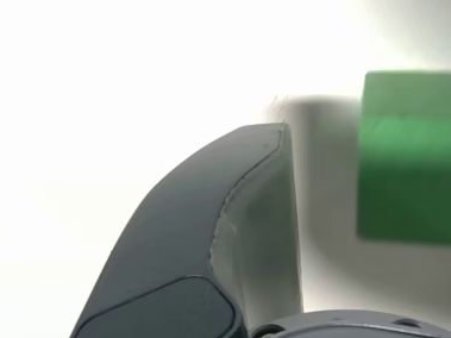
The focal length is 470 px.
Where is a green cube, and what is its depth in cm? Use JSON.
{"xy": [440, 133], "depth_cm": 11.7}
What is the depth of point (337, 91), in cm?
15.8
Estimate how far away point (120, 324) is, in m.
0.068
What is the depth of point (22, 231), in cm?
22.1
